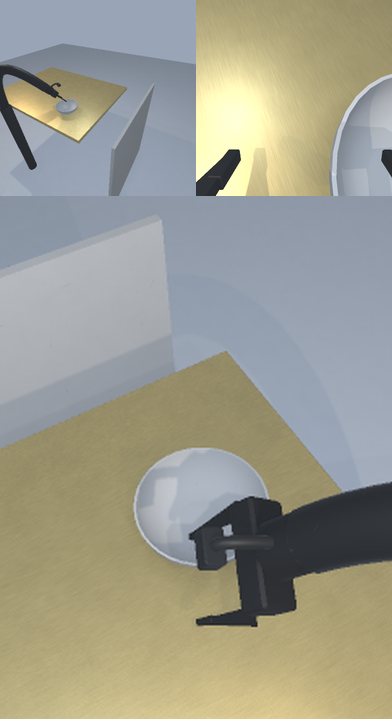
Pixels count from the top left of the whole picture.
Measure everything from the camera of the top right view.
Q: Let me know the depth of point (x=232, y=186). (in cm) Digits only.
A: 15.2
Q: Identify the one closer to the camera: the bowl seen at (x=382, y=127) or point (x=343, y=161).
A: point (x=343, y=161)
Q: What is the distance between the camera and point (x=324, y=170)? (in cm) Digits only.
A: 16.4
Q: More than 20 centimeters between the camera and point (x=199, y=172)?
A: no
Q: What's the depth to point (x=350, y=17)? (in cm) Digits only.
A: 25.0
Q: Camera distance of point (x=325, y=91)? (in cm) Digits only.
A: 19.7
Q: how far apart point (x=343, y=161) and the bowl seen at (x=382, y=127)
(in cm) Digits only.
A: 6.1
